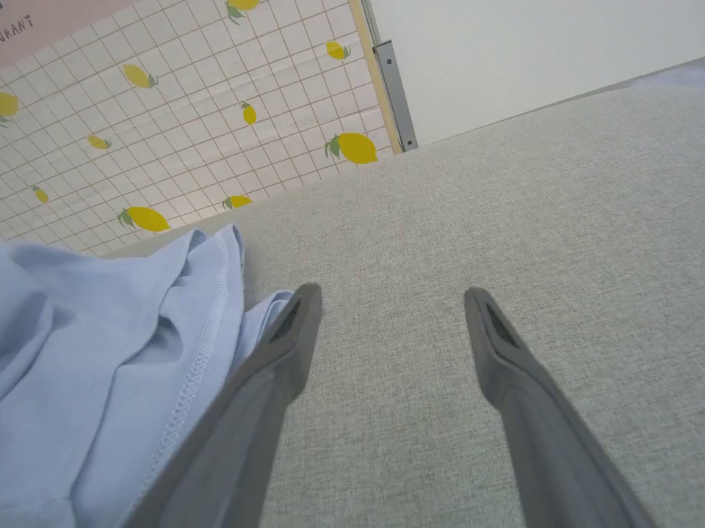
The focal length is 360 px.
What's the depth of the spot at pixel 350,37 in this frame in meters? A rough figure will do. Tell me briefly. About 0.75 metres.
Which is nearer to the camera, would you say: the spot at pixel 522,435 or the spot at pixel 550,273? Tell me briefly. I'd say the spot at pixel 522,435.
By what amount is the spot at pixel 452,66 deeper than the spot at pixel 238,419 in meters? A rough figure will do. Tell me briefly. I'd say 0.88 metres.
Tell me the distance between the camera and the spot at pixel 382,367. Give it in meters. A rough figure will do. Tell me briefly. That's 0.18 metres.
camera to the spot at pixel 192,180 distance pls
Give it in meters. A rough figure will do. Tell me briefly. Maybe 0.94 metres.
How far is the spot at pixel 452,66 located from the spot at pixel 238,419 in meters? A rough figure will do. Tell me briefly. About 1.08 metres, straight-line.
